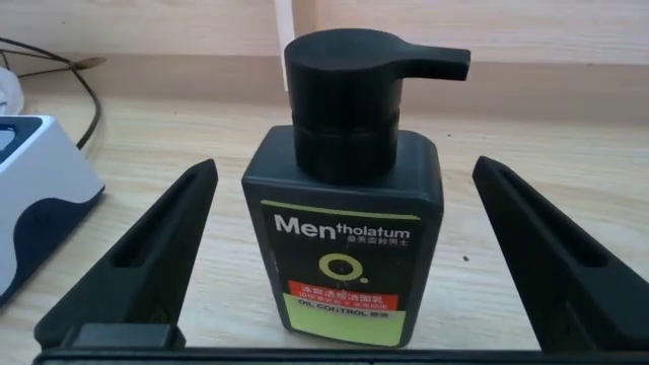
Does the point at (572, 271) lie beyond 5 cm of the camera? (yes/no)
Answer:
Yes.
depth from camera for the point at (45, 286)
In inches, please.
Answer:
Looks like 8.2 in.
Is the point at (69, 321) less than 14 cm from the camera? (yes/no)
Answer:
Yes.
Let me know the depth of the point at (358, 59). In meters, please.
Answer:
Around 0.085 m.
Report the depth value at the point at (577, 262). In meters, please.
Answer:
About 0.079 m from the camera.
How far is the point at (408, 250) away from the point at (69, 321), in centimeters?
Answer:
9.1 cm or so.
